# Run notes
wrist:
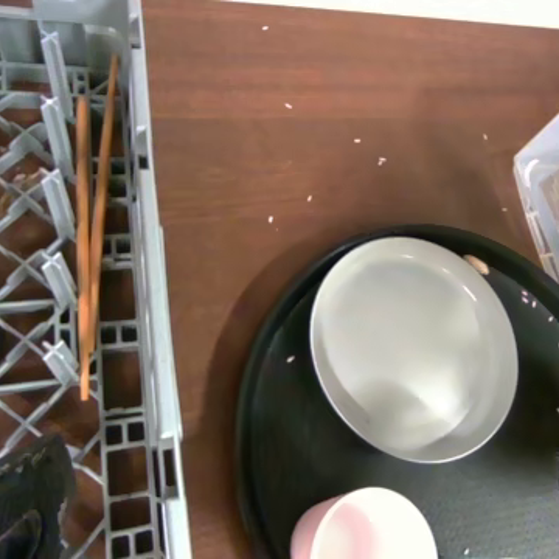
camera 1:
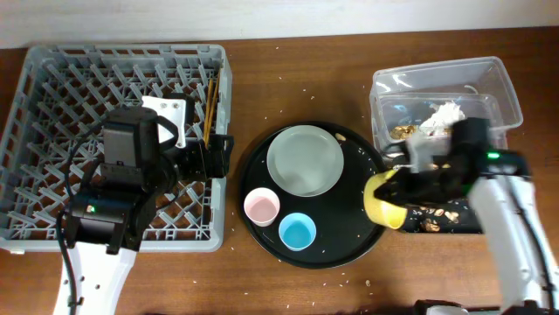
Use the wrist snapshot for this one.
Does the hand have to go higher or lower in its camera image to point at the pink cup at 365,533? down
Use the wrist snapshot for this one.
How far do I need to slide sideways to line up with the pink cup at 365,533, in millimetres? 25 right
